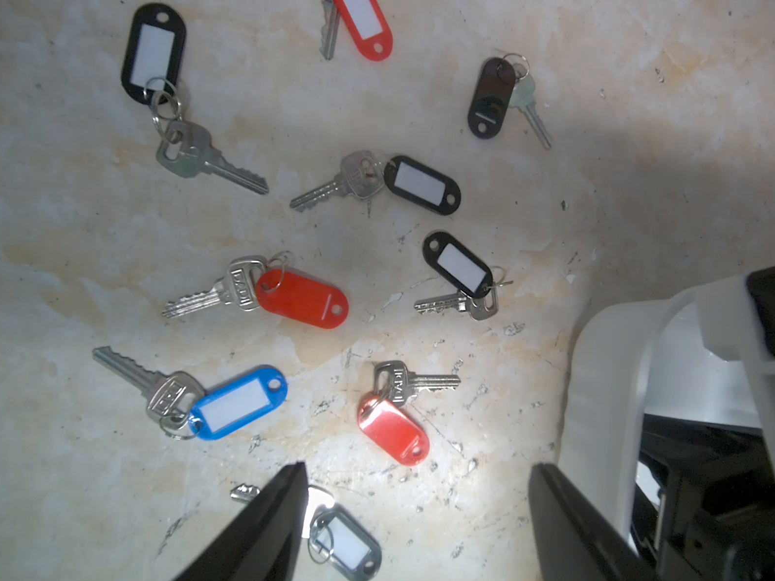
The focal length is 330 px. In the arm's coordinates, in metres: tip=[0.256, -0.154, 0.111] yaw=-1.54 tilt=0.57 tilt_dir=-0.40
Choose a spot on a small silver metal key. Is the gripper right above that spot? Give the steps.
Small silver metal key: at (197, 160)
Going straight down, the gripper lands at: (387, 396)
Offset right in the picture ~ -0.097 m
Offset up in the picture ~ 0.119 m
Picture right, in the arm's axes = (cos(yaw), sin(yaw)) = (cos(-1.54), sin(-1.54)) = (0.031, -1.000)
Picture up, in the arm's axes = (-sin(yaw), cos(yaw)) = (1.000, 0.031)
Move = offset right * picture right + offset up * picture up = -0.097 * (0.031, -1.000) + 0.119 * (1.000, 0.031) = (0.116, 0.101) m
Goal = tip + move = (0.256, -0.154) + (0.116, 0.101) = (0.372, -0.053) m
Distance to move = sqrt(0.116**2 + 0.101**2) = 0.154 m
Lined up (within 0.02 m)? 0.154 >= 0.02, so no
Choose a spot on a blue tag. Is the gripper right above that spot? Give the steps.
Blue tag: at (252, 396)
Going straight down, the gripper lands at: (387, 396)
Offset right in the picture ~ -0.070 m
Offset up in the picture ~ 0.004 m
Picture right, in the arm's axes = (cos(yaw), sin(yaw)) = (cos(-1.54), sin(-1.54)) = (0.031, -1.000)
Picture up, in the arm's axes = (-sin(yaw), cos(yaw)) = (1.000, 0.031)
Move = offset right * picture right + offset up * picture up = -0.070 * (0.031, -1.000) + 0.004 * (1.000, 0.031) = (0.002, 0.070) m
Goal = tip + move = (0.256, -0.154) + (0.002, 0.070) = (0.258, -0.084) m
Distance to move = sqrt(0.002**2 + 0.070**2) = 0.070 m
Lined up (within 0.02 m)? 0.070 >= 0.02, so no
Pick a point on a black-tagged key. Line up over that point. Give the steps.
Black-tagged key: at (412, 180)
Going straight down, the gripper lands at: (387, 396)
Offset right in the picture ~ 0.015 m
Offset up in the picture ~ 0.118 m
Picture right, in the arm's axes = (cos(yaw), sin(yaw)) = (cos(-1.54), sin(-1.54)) = (0.031, -1.000)
Picture up, in the arm's axes = (-sin(yaw), cos(yaw)) = (1.000, 0.031)
Move = offset right * picture right + offset up * picture up = 0.015 * (0.031, -1.000) + 0.118 * (1.000, 0.031) = (0.118, -0.011) m
Goal = tip + move = (0.256, -0.154) + (0.118, -0.011) = (0.374, -0.165) m
Distance to move = sqrt(0.118**2 + (-0.011)**2) = 0.119 m
Lined up already (within 0.02 m)? 0.119 >= 0.02, so no
